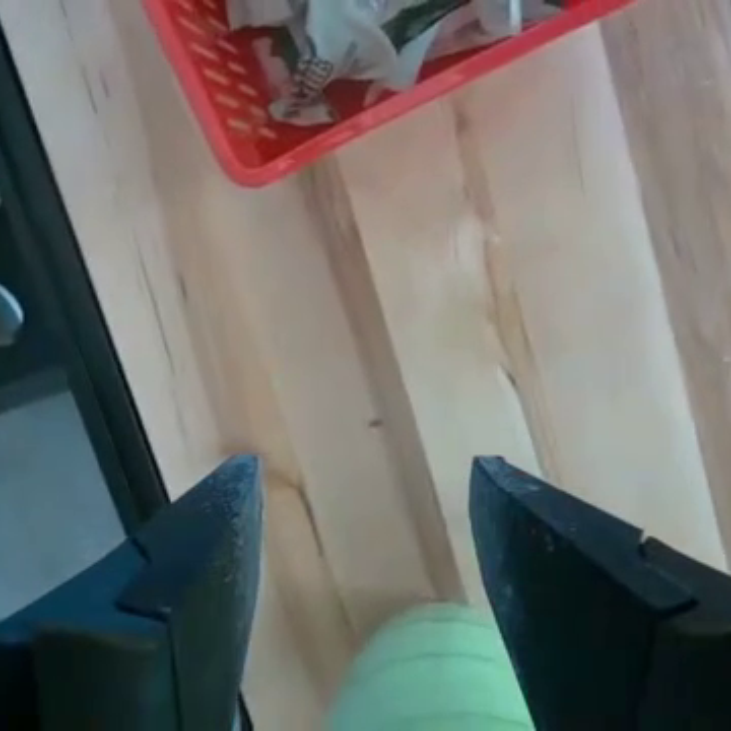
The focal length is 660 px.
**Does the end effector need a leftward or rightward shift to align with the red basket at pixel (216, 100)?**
left

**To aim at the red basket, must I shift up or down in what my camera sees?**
up

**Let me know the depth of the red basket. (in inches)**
7

